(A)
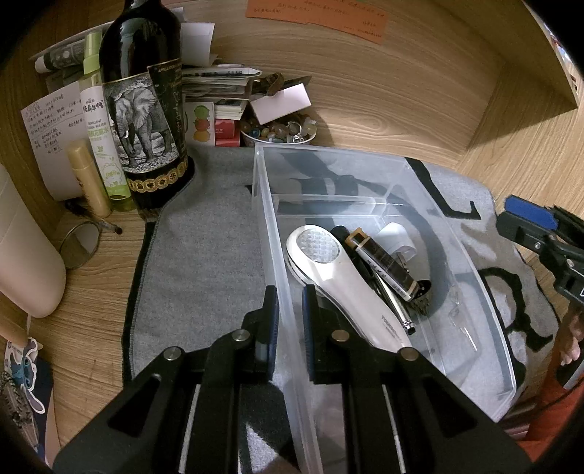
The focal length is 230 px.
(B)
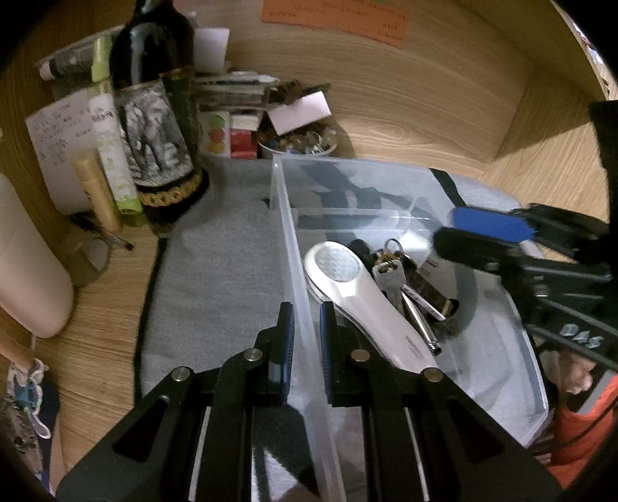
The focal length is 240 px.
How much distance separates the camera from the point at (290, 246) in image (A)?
16.7 cm
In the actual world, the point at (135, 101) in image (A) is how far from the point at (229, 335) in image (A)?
16.4 cm
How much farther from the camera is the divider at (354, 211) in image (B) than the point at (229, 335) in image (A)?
16.4 cm
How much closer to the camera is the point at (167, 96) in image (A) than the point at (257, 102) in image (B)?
7.5 cm
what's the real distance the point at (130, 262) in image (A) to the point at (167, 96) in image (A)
15.7 cm
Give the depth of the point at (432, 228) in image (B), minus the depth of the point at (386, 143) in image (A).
-17.1 cm
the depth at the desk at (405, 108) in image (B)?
32.2 cm
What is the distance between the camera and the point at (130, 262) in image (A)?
17.9 cm
